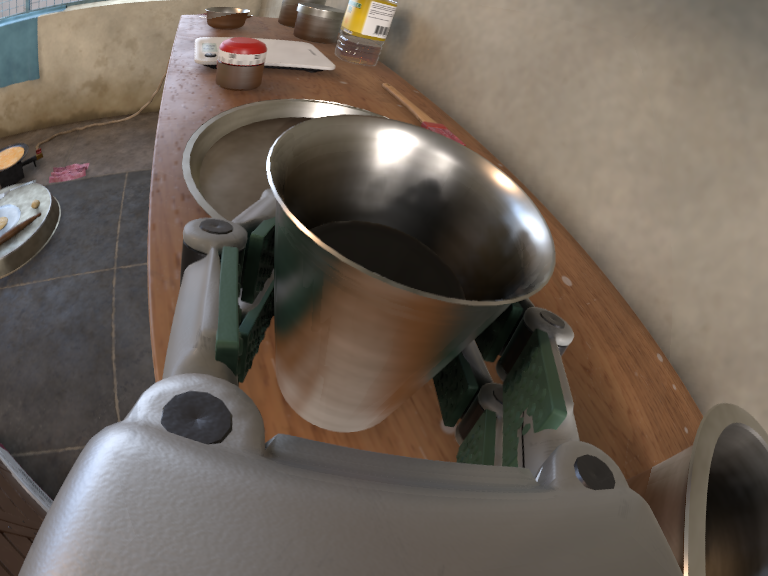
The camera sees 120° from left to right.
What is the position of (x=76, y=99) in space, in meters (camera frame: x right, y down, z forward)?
(-1.805, -1.106, 1.415)

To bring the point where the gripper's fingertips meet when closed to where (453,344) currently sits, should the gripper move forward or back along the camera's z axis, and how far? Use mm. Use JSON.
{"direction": "back", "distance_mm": 45}

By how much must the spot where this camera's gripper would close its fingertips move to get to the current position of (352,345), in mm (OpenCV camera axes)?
(-2, 9, -46)

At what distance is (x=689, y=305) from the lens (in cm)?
27.6

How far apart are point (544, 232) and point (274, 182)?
2.79 inches

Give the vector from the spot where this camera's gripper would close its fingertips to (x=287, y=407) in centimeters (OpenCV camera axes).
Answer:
(-4.2, 5.4, 3.9)

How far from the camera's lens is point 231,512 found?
0.085 ft

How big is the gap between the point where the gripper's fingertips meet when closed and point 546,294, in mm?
220

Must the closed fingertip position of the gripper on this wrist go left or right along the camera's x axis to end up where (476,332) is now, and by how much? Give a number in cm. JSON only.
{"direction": "right", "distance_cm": 2.7}

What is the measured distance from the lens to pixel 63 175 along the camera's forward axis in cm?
119.9

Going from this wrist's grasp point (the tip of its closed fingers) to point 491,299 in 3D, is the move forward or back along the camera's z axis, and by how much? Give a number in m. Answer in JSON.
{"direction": "back", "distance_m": 0.023}

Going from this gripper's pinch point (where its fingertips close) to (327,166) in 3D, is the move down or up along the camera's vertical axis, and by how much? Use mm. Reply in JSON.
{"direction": "up", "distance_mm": 41}

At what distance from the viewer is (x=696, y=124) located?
23.5cm

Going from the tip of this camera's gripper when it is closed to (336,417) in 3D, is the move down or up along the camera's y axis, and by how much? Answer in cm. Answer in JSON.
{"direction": "down", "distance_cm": 4.2}

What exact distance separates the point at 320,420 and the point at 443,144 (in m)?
0.107

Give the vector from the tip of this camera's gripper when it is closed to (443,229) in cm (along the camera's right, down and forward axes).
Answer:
(2.7, -2.5, 0.0)

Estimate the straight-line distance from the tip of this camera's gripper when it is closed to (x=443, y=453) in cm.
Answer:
10.1

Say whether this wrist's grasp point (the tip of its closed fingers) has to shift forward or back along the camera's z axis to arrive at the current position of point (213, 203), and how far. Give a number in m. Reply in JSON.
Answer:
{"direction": "forward", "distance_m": 0.110}

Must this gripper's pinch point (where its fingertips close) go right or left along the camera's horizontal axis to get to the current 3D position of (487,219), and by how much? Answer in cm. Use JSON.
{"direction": "right", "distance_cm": 3.9}

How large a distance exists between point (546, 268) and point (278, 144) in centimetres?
7.1
